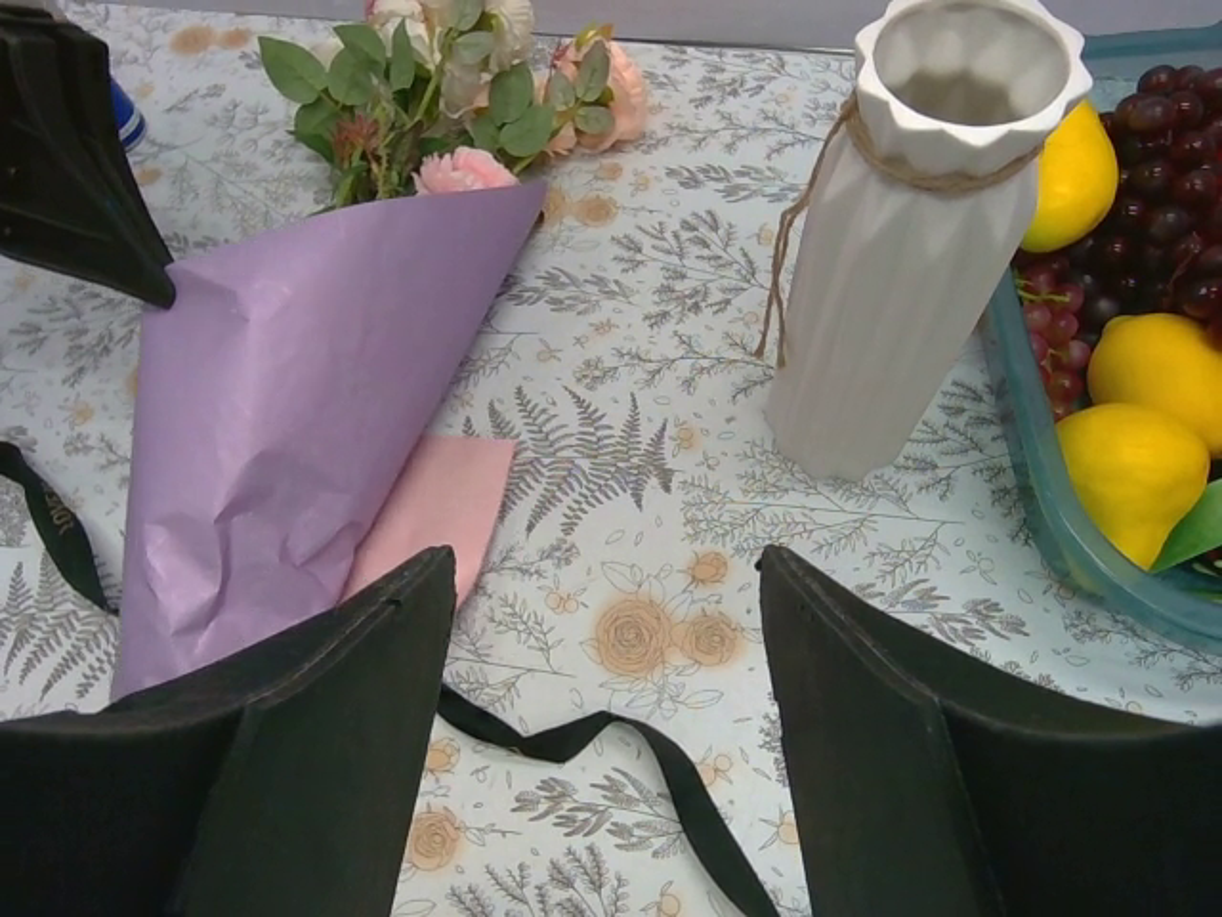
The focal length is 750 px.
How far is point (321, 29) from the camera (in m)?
0.648
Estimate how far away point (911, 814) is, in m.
0.073
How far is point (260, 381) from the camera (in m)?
0.371
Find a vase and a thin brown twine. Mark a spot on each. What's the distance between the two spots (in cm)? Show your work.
Vase: at (965, 81), depth ~ 26.0 cm
Thin brown twine: at (957, 182), depth ~ 23.6 cm
Difference in the image plane ~ 4.7 cm
Depth difference = 26.0 - 23.6 = 2.4 cm
Straight-line distance = sqrt(difference in the image plane**2 + depth difference**2) = sqrt(4.7**2 + 2.4**2) = 5.3 cm
